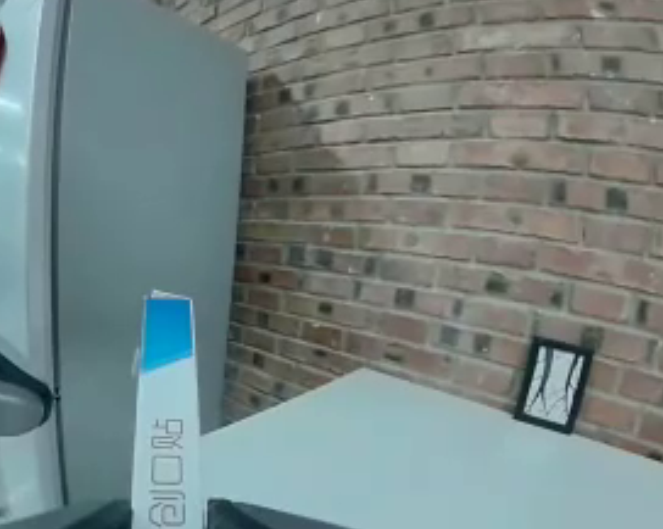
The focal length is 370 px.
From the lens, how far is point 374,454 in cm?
48.3

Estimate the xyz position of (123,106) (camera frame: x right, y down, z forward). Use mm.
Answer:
(-369, -322, 615)

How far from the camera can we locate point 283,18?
95.7 centimetres

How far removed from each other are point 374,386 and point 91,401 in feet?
1.909

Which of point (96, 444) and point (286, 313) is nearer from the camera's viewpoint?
point (96, 444)

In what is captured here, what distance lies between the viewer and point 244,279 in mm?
1024

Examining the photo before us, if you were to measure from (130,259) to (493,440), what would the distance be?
0.729 meters

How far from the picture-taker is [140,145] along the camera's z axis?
25.98 inches

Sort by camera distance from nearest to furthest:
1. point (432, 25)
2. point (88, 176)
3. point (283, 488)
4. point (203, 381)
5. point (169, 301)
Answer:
point (169, 301) → point (283, 488) → point (88, 176) → point (432, 25) → point (203, 381)

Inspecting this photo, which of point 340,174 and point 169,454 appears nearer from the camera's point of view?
point 169,454

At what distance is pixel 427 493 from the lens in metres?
0.413

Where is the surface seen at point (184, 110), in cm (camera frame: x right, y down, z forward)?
(-29.9, -35.0, 75.7)

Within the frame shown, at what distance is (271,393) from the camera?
97.4 cm

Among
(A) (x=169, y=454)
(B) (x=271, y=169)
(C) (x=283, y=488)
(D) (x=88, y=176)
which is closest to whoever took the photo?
(A) (x=169, y=454)

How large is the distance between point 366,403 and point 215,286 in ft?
1.547

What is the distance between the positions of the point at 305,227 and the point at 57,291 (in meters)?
0.598

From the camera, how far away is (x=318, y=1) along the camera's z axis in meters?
0.907

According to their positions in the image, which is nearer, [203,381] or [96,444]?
[96,444]

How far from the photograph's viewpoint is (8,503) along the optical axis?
0.689 meters

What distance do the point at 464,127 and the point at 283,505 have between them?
738 millimetres

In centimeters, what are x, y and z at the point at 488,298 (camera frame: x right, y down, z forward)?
(30.4, 5.9, 75.2)

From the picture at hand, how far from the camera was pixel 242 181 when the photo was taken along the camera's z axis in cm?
103.4

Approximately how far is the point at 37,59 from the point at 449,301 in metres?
0.874
